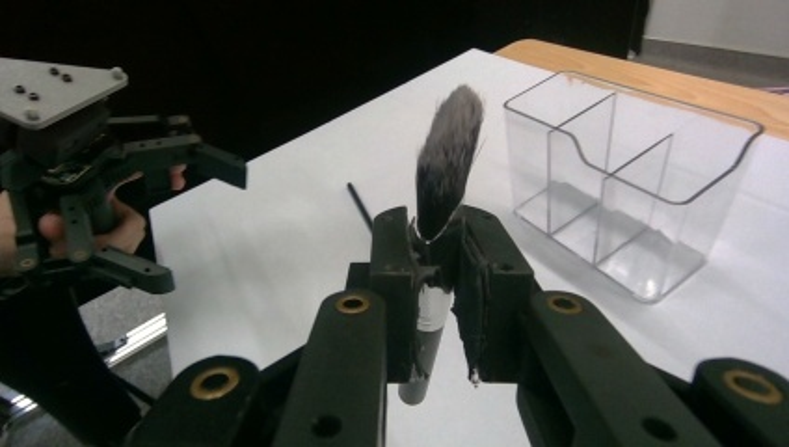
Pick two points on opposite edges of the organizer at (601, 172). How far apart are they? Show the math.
Real size ≈ 11.0 cm
Opposite edges: (577, 251), (643, 91)
Size in pixels = √((643 - 577)² + (251 - 91)²) = 173 px
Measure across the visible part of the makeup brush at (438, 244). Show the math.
Real size ≈ 1.1 cm
Opposite edges: (411, 240), (457, 248)
Size in pixels = √((457 - 411)² + (248 - 240)²) = 47 px
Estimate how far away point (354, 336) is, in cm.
6.4
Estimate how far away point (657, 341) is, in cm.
23.4
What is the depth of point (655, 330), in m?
0.239
